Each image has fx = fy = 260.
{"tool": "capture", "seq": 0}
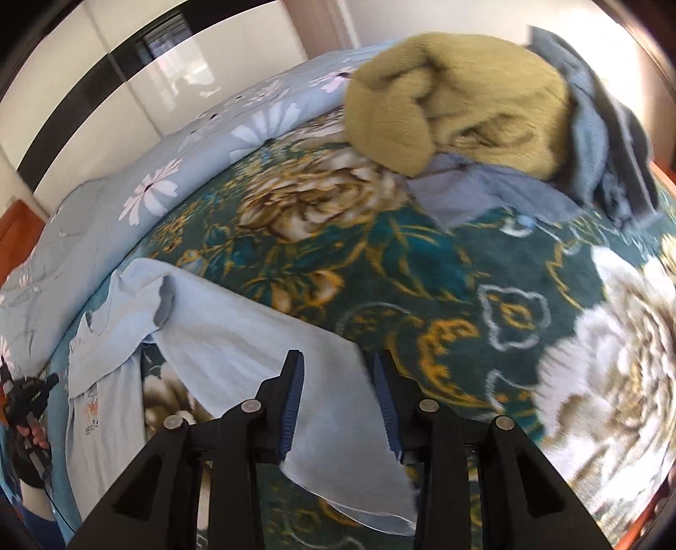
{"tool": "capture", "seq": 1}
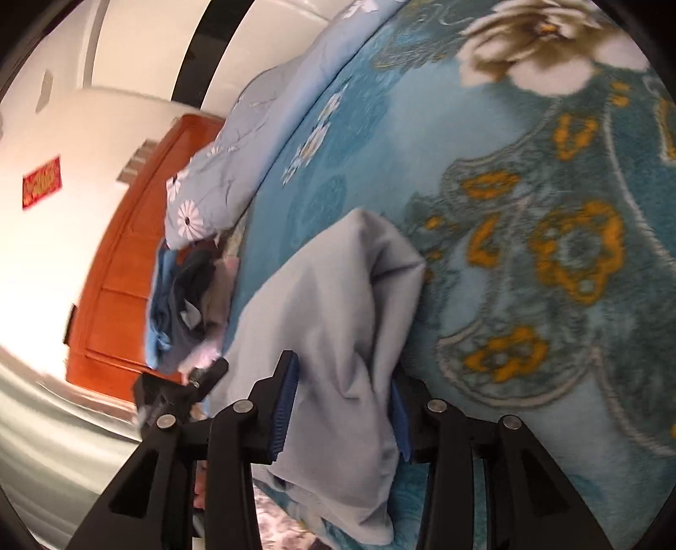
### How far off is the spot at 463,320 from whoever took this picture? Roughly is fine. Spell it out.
Ninety-six millimetres.

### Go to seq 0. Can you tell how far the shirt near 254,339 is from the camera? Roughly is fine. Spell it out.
One hundred eighty-eight millimetres.

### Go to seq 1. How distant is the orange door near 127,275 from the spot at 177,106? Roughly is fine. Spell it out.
One thousand five hundred forty-six millimetres.

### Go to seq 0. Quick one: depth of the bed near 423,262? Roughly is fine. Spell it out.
One hundred eighty-four millimetres.

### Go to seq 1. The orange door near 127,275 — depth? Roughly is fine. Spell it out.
Eight hundred fifteen millimetres.

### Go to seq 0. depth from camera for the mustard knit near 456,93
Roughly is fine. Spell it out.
One hundred forty-five millimetres.

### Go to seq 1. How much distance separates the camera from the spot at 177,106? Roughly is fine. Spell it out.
One thousand three hundred sixty-five millimetres.

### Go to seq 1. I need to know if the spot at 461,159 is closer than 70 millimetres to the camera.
No.

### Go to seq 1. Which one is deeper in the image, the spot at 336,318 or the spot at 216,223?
The spot at 216,223.

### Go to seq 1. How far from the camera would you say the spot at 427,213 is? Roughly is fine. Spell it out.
One hundred twenty-six millimetres.

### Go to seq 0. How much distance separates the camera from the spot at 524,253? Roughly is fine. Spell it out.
One hundred sixty millimetres.

